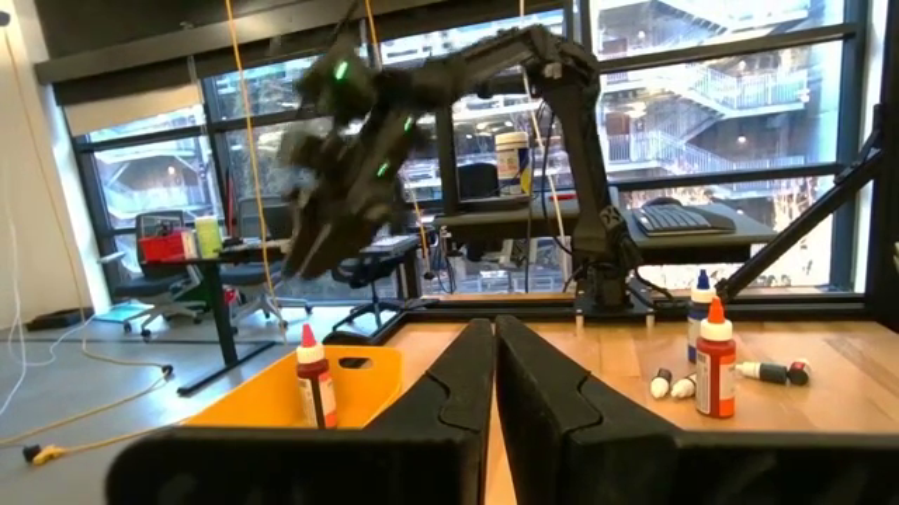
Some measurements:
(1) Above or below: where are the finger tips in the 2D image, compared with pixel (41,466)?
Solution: In the 2D image, the finger tips are above pixel (41,466).
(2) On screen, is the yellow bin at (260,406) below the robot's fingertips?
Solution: Yes.
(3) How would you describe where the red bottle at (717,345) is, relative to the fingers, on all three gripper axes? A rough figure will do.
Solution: In gripper coordinates, the offset from the fingertips to the red bottle at (717,345) is 24 cm to the right, 17 cm down and 28 cm forward.
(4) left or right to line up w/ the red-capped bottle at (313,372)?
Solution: To grasp the red-capped bottle at (313,372), the jaws have to slide left.
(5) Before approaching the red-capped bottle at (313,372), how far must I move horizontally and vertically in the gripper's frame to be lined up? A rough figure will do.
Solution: The alignment correction needed for the red-capped bottle at (313,372) in the gripper frame is 16 cm to the left and 22 cm down.
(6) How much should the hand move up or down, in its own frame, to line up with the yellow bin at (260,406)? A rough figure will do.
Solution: The up/down offset of the yellow bin from the tool axis, in the end effector's frame, is 25 cm down.
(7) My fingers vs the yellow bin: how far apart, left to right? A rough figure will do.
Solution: The arm's lateral step to align the jaws with the yellow bin is 21 cm to the left.
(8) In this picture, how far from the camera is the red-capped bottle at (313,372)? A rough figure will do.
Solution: Measured from the camera, the red-capped bottle at (313,372) is 48 cm away.
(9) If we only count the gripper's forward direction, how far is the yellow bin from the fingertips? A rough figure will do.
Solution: Along where the gripper points, the separation between its tips and the yellow bin is 28 cm.
